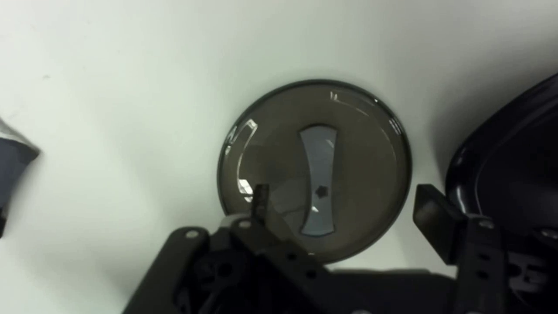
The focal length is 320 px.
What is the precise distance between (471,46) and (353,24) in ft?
0.214

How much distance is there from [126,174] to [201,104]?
0.190 ft

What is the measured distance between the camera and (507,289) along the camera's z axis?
8.2 centimetres

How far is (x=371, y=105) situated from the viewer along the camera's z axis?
0.173 m

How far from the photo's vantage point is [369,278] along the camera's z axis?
93mm

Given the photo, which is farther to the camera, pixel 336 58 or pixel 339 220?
pixel 339 220

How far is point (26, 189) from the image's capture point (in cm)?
17.6

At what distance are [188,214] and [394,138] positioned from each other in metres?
0.126

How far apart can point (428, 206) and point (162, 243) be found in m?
0.148

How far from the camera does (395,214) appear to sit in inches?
7.62

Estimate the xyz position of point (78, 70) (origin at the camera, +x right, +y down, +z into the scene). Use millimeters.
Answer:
(-101, -44, 160)

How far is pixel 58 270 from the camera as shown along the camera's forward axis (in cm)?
19.2

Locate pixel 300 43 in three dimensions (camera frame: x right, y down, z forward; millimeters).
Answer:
(10, -58, 163)

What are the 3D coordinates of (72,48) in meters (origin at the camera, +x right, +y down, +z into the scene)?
(-0.102, -0.054, 0.157)

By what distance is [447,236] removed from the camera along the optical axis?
132mm

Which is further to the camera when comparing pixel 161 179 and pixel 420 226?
pixel 161 179

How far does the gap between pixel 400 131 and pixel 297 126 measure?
5.9cm

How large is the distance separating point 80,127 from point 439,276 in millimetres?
176

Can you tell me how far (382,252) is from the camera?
203 mm

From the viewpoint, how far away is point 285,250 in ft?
0.317
